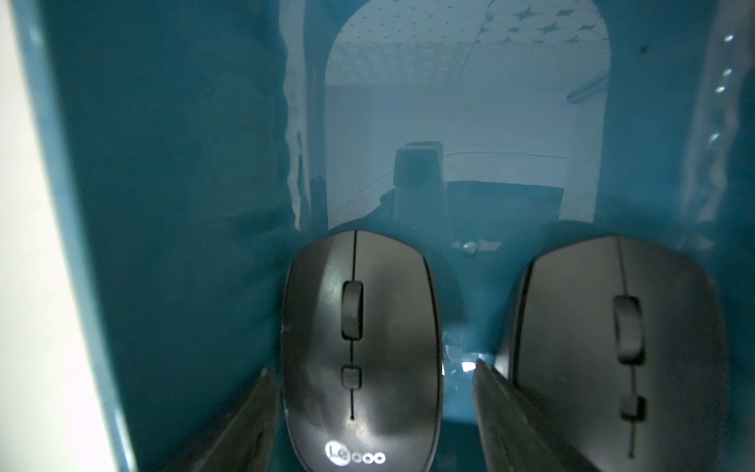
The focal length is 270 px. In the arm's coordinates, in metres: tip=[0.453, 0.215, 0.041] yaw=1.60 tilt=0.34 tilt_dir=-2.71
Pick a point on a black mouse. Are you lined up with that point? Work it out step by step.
Black mouse: at (360, 325)
Going straight down, the gripper lands at: (374, 382)
Offset right in the image ~ -0.003 m
Offset up in the image ~ 0.024 m
Image right, in the arm's axes = (cos(yaw), sin(yaw)) = (cos(1.60), sin(1.60)) = (-0.029, 1.000)
Image up, in the arm's axes = (-sin(yaw), cos(yaw)) = (-1.000, -0.029)
Move = offset right * image right + offset up * image up = -0.003 * (-0.029, 1.000) + 0.024 * (-1.000, -0.029) = (-0.024, -0.004) m
Goal = tip + move = (0.453, 0.215) + (-0.024, -0.004) = (0.429, 0.211) m
Distance to move = sqrt((-0.024)**2 + (-0.004)**2) = 0.024 m
Lined up (within 0.02 m)? 0.024 >= 0.02, so no
